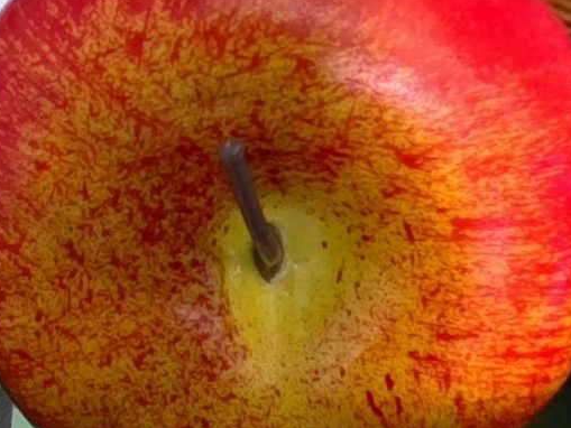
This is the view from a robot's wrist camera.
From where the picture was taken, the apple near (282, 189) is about 7.2cm away.
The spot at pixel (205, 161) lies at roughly 6.9cm from the camera.
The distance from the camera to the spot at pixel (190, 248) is 7.1cm.
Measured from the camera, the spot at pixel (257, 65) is 6.6cm away.
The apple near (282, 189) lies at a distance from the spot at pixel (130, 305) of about 1.9cm.
